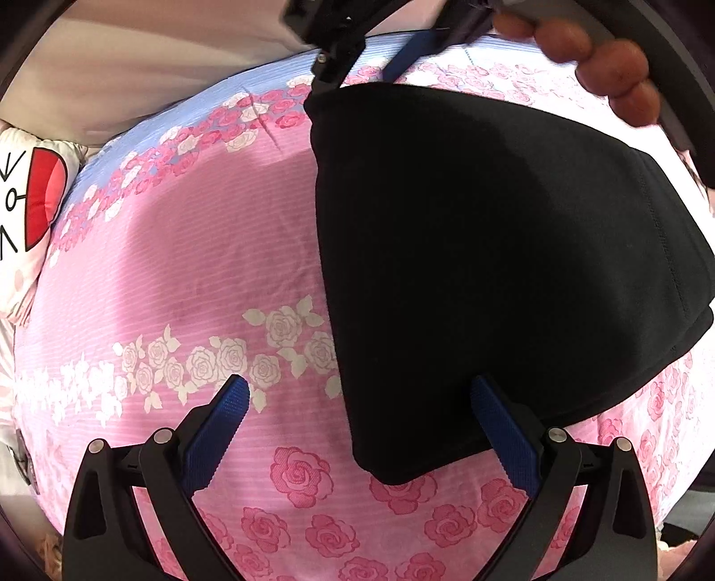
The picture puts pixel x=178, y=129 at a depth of 10.2 inches.
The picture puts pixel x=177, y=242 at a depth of 7.5 inches.
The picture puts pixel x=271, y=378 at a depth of 5.9 inches.
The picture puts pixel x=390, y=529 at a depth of 4.5 inches.
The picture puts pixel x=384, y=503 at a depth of 4.8 inches.
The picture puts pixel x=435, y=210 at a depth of 4.9 inches.
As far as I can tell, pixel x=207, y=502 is 4.9 inches from the camera.
